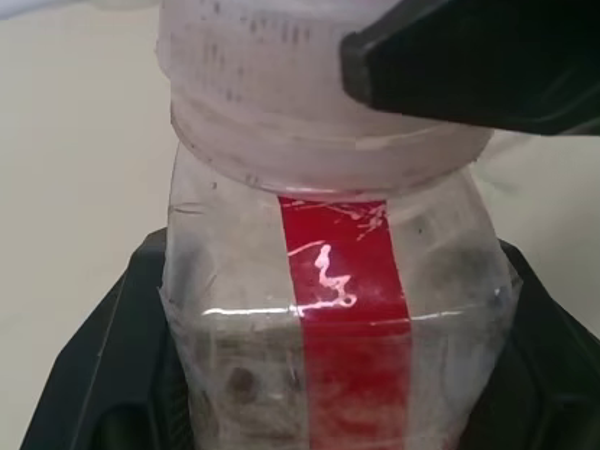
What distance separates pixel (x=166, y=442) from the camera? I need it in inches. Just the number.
2.4
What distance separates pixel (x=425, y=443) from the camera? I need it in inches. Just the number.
2.7
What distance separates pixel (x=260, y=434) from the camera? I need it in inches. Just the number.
2.6
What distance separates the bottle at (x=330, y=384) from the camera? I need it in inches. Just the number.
2.4
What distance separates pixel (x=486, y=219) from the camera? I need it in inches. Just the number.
2.8
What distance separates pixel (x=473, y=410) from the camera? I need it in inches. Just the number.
2.8
